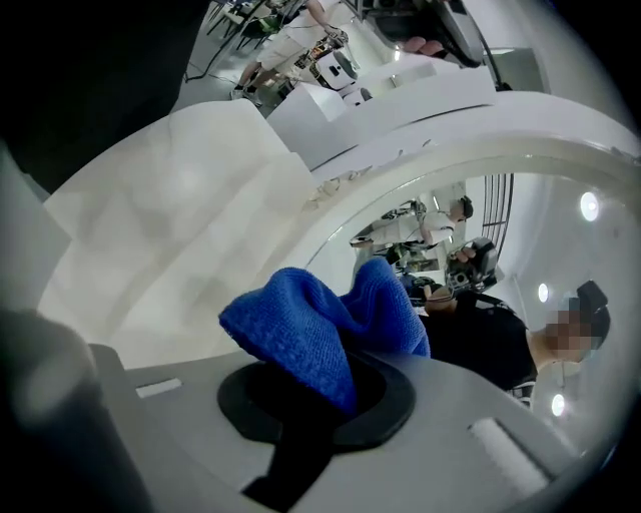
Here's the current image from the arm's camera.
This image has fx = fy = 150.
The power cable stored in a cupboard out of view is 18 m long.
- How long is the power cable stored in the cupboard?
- The power cable is 18 m long.
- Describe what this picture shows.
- A blue cloth is held up by a black gripper in front of a mirror that reflects people and robotic equipment in a white room.
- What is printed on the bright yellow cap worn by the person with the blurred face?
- The cap that person is wearing is dark, not bright yellow.
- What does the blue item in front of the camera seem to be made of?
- Soft woven fabric
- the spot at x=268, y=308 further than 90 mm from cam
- no
